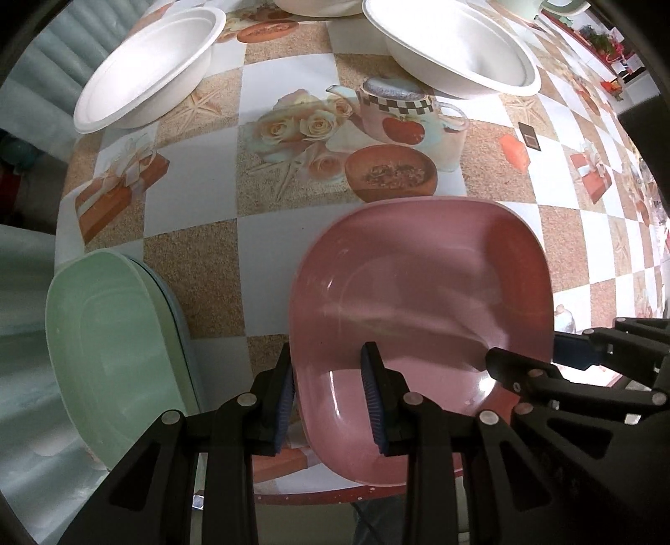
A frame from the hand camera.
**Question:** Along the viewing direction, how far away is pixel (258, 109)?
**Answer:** 12 centimeters

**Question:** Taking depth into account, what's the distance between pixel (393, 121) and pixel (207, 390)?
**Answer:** 18 centimeters

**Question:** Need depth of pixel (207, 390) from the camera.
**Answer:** 12 centimeters

